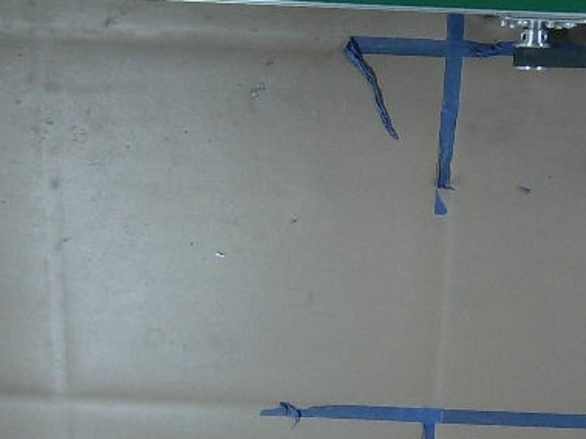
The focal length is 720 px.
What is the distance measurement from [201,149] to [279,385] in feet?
0.539

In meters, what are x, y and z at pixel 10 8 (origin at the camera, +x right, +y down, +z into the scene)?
(-0.169, -0.127, 0.455)

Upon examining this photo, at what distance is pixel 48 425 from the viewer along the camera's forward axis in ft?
1.677

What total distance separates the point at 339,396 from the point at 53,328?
0.194m

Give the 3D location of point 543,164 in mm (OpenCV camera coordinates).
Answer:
(155, -34, 434)

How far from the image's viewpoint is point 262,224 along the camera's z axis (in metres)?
0.464

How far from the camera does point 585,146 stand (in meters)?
0.428

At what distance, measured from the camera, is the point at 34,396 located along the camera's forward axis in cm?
50.7

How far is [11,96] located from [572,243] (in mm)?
362

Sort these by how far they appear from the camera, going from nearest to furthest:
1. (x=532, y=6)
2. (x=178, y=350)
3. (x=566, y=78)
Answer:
(x=532, y=6) < (x=566, y=78) < (x=178, y=350)

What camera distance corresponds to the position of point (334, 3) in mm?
361

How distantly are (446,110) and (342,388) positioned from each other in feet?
0.642

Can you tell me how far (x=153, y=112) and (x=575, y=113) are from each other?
0.260 m

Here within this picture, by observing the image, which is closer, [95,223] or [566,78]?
[566,78]

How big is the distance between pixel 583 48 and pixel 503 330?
187mm

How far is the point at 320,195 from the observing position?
45.5cm

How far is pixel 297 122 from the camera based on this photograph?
44.8 centimetres

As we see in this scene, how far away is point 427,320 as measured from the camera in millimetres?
463

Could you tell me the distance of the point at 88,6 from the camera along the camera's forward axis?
17.67 inches

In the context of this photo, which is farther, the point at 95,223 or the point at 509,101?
the point at 95,223

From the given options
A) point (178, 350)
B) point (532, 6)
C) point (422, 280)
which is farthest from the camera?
point (178, 350)

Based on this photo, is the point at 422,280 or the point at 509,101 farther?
the point at 422,280

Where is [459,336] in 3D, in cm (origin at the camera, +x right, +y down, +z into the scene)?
(10.9, 7.7, 46.3)
